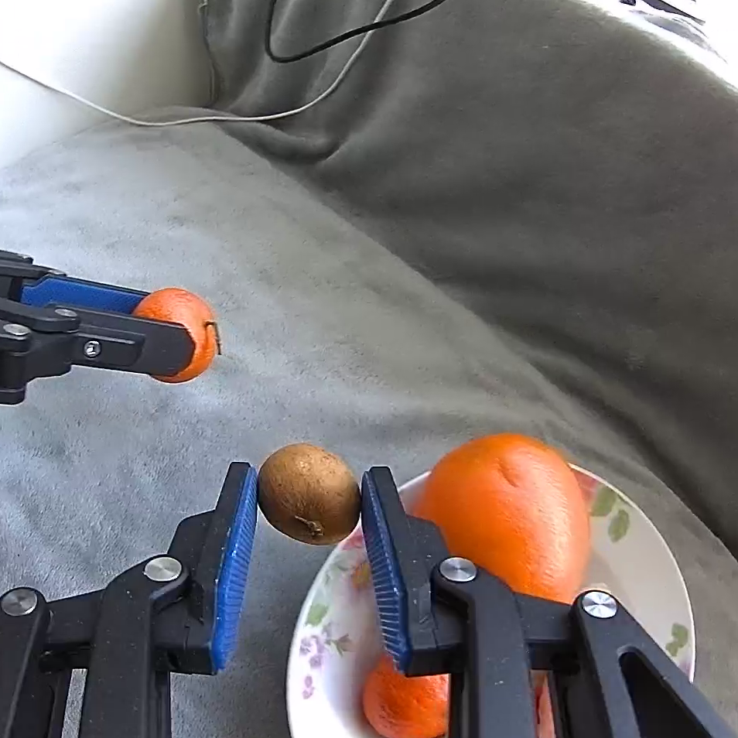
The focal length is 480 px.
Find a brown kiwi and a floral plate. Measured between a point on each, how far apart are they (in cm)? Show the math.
Brown kiwi: at (309, 505), depth ~ 11.6 cm
Floral plate: at (649, 590), depth ~ 15.4 cm
Offset across the image ~ 16.9 cm
Depth offset = 15.4 - 11.6 = 3.8 cm
Distance = sqrt(offset across the image**2 + depth offset**2) = sqrt(16.9**2 + 3.8**2) = 17.3 cm
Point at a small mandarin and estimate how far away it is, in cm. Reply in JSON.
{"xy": [405, 706], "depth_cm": 12.0}
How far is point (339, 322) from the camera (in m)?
0.261
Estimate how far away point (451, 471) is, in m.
0.147
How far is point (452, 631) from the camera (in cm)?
6.8
